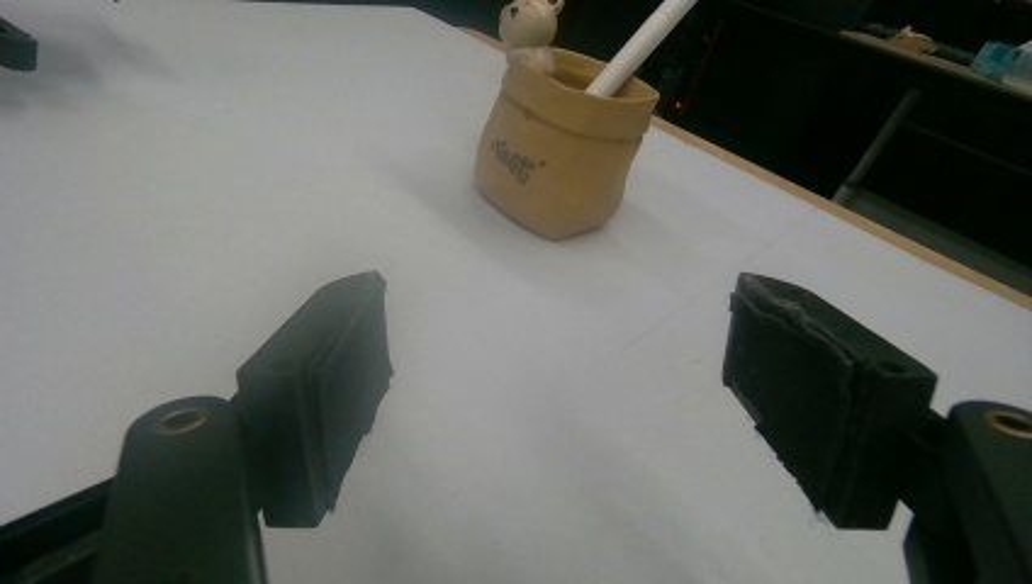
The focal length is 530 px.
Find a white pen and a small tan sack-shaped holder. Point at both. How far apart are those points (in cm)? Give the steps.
White pen: at (646, 45), depth: about 24.9 cm
Small tan sack-shaped holder: at (561, 139), depth: about 24.6 cm
Difference in the image plane: about 6.1 cm
Depth difference = 24.9 - 24.6 = 0.3 cm
Total distance = sqrt(difference in the image plane^2 + depth difference^2) = sqrt(6.1^2 + 0.3^2) = 6.1 cm
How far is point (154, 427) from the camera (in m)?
0.064
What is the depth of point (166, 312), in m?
0.181
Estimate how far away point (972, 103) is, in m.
0.874
